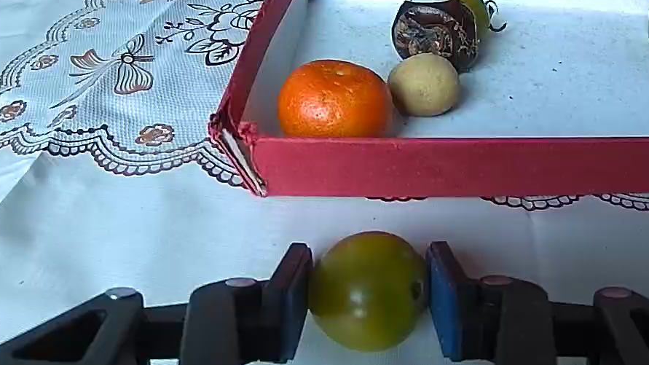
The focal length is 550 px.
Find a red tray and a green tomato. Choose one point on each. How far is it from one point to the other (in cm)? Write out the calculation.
Red tray: pixel (571, 163), depth ≈ 19.0 cm
Green tomato: pixel (367, 291), depth ≈ 13.3 cm
Offset in the image plane ≈ 8.0 cm
Depth offset = 19.0 − 13.3 = 5.7 cm
Straight-line distance = √(offset in the image plane² + depth offset²) = √(8.0² + 5.7²) = 9.8 cm
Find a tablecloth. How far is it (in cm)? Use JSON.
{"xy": [10, 196], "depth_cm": 19.2}
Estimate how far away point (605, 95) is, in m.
0.263
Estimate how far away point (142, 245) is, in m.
0.181
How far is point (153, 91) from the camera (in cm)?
26.4
